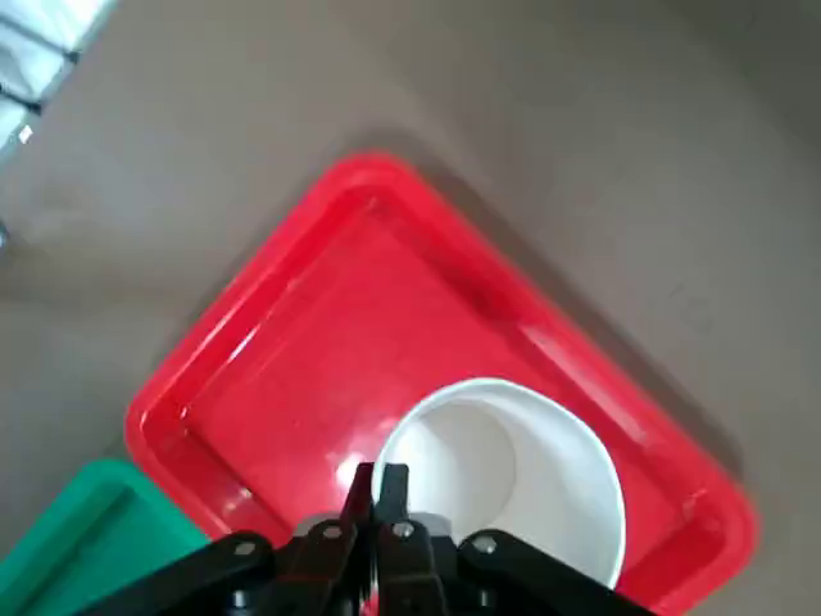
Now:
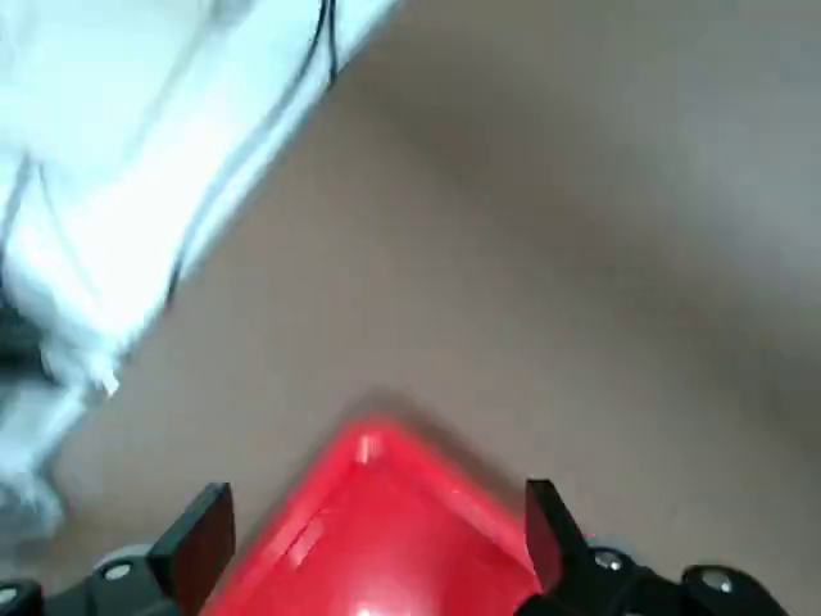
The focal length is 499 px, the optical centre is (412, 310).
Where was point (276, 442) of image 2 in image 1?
[247, 130]
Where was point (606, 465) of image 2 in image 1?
[668, 196]
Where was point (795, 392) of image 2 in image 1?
out of view
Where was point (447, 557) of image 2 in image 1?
[447, 289]
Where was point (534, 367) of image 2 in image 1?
[600, 57]
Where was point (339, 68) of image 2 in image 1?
out of view
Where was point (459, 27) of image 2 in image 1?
out of view
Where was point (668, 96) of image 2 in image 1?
out of view
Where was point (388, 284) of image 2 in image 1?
out of view
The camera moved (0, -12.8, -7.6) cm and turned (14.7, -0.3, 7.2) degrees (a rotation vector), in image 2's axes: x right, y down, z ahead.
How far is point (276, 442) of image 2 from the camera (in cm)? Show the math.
Match in image 1: (247, 130)
Lens distortion: small
Without the rotation = (247, 130) rotated by (-14.7, 0.3, -7.2) degrees = (246, 285)
Disparity in y = 285 - 442 = -157 px
Pixels from centre = 285 - 310 = -25 px
Depth = (focal length * move down - pixels from centre * move ahead) / disparity = (499 * (-12.8) - (-25) * (-7.6)) / (-157) = (-6387.2 - 190) / (-157) = -6577.2 / (-157) = 41.9 cm
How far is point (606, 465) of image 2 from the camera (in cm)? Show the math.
Match in image 1: (668, 196)
Lens distortion: small
Without the rotation = (668, 196) rotated by (-14.7, 0.3, -7.2) degrees = (655, 295)
Disparity in y = 295 - 465 = -170 px
Pixels from centre = 295 - 310 = -15 px
Depth = (focal length * move down - pixels from centre * move ahead) / disparity = (499 * (-12.8) - (-15) * (-7.6)) / (-170) = (-6387.2 - 114) / (-170) = -6501.2 / (-170) = 38.2 cm
